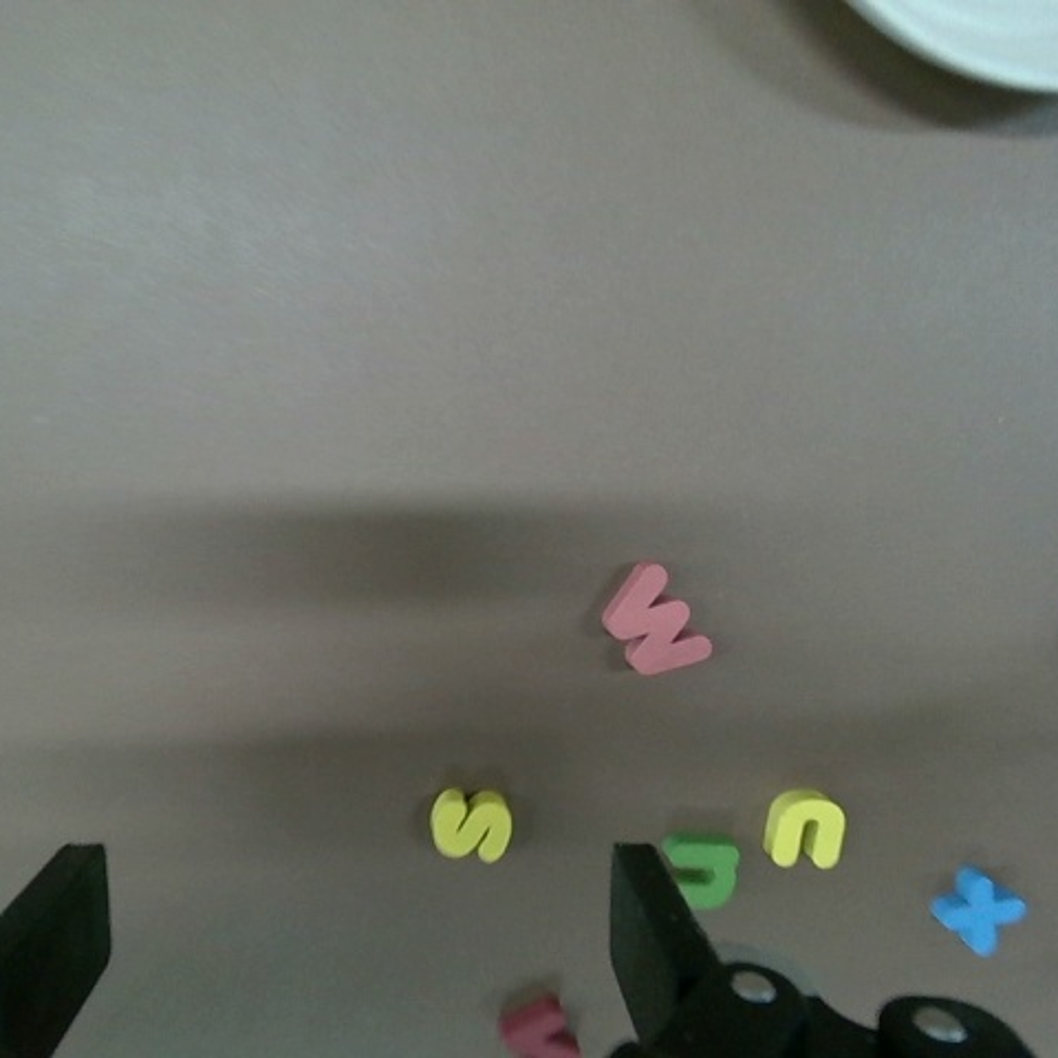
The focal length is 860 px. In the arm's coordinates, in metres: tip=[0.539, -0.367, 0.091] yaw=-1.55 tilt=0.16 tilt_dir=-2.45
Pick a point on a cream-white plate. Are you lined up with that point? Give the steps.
Cream-white plate: at (1041, 45)
Spot straight below the gripper: (346, 672)
Error right in the image: about 0.196 m
Error up in the image: about 0.174 m
Image right, in the arm's axes = (cos(yaw), sin(yaw)) = (cos(-1.55), sin(-1.55)) = (0.021, -1.000)
Image up, in the arm's axes = (-sin(yaw), cos(yaw)) = (1.000, 0.021)
Move = error right * image right + error up * image up = 0.196 * (0.021, -1.000) + 0.174 * (1.000, 0.021) = (0.178, -0.192) m
Target = tip + move = (0.539, -0.367) + (0.178, -0.192) = (0.717, -0.559) m
Length of the move = sqrt(0.178^2 + (-0.192)^2) = 0.262 m
Lined up (within 0.02 m)? 0.262 >= 0.02, so no
